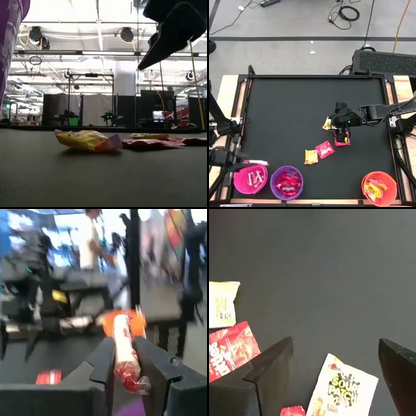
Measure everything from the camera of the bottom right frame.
How far is the Sour Patch packet near <340, 392> from the end of the gripper fingers?
=> 146 millimeters
